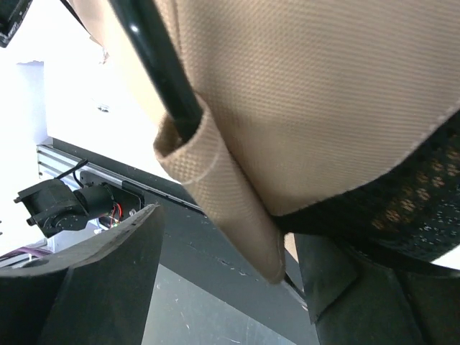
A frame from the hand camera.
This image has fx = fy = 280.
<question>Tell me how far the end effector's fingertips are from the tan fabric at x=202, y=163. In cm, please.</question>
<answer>Approximately 9.8 cm.</answer>
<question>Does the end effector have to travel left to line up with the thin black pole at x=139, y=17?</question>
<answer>Yes</answer>
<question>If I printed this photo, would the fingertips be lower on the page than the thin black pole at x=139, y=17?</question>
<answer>Yes.</answer>
